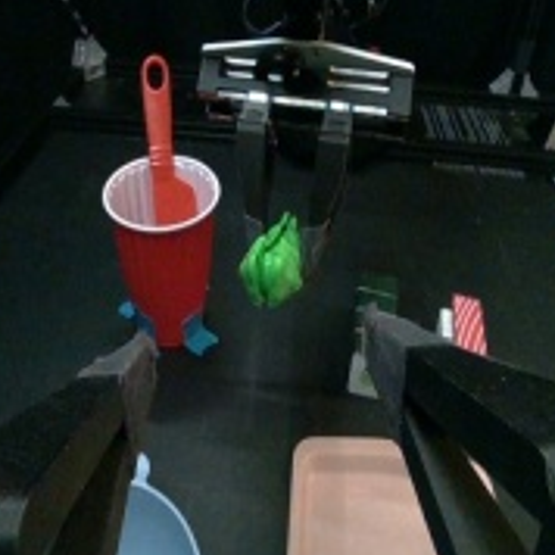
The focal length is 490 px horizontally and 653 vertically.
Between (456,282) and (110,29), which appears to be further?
(110,29)

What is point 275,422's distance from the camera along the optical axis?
17.80 inches

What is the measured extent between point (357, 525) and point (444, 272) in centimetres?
30.6

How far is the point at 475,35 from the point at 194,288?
0.68 m

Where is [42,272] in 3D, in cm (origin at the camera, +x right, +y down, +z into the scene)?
(-28.2, -0.4, 57.1)

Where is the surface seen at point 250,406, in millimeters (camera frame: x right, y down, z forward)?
(-25, 92, 463)

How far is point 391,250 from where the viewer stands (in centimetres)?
63.5

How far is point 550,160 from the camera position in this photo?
2.570 feet

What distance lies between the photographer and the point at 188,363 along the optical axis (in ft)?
1.61

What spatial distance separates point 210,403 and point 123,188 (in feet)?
0.60

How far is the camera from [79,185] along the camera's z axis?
2.283ft

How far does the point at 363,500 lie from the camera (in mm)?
401

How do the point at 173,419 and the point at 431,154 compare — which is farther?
the point at 431,154

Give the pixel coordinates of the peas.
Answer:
(275, 257)

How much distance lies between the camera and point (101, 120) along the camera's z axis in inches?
31.64

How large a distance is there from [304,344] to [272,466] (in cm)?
12.1

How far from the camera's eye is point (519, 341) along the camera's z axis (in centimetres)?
54.3
